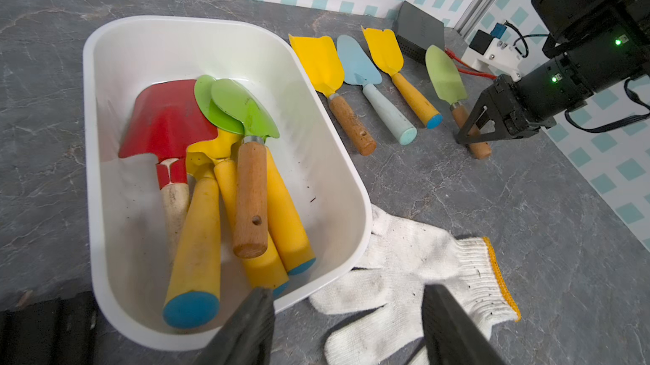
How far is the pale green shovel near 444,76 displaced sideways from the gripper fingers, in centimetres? Right by 15.8 centimetres.
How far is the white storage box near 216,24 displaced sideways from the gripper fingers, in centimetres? Left by 11.9 centimetres.
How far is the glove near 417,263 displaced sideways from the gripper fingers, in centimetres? Right by 7.1 centimetres.
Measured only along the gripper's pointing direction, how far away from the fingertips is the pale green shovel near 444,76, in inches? 14.8 inches.
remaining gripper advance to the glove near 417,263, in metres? 0.130 metres.
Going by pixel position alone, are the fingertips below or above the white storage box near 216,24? Below.
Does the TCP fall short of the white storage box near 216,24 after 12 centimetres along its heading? Yep.
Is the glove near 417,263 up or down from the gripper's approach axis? Down.
